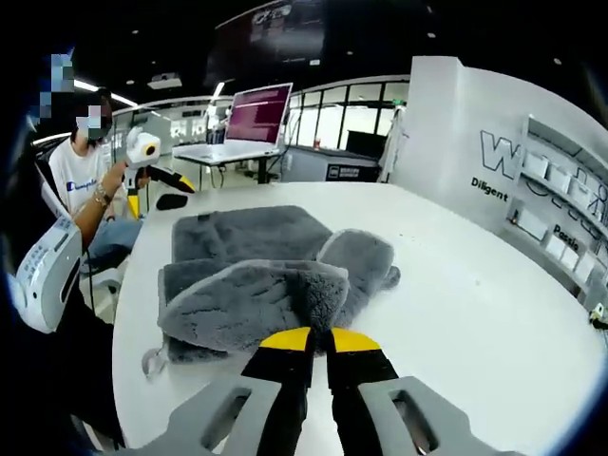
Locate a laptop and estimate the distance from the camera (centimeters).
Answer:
(252, 119), 64.3 centimeters

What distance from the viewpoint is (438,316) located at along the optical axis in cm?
24.5

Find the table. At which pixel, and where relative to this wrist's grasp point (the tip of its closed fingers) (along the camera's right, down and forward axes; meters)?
(160, 229), offset (-0.355, -0.072, 0.221)

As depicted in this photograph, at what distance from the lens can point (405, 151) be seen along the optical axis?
2.371 meters

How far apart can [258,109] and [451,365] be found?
2.832 ft

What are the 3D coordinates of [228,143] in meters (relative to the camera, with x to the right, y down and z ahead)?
(-0.358, -0.385, 0.714)

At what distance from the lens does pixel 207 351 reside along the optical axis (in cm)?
15.6

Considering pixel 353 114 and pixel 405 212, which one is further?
pixel 353 114

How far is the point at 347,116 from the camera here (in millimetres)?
3987

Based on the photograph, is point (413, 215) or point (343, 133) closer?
point (413, 215)

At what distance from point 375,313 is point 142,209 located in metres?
3.050

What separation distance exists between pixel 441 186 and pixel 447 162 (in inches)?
13.14

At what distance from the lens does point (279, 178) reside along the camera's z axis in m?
3.022

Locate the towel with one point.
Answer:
[242,233]

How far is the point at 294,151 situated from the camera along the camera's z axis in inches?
103.12

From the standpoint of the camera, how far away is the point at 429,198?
2.322m

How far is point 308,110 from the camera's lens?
16.453 feet

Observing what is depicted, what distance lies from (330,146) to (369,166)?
2.463 m

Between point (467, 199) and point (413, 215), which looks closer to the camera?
point (413, 215)

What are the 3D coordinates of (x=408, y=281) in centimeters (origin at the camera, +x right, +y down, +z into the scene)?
(16.4, 7.8, 31.7)
